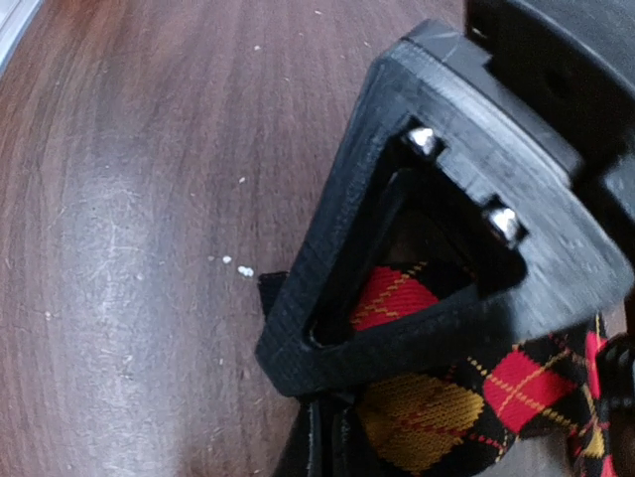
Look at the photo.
**sideways offset the fabric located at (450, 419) vs gripper
1) 4.0 centimeters right 2) 4.0 centimeters left**
1) 4.0 centimeters right

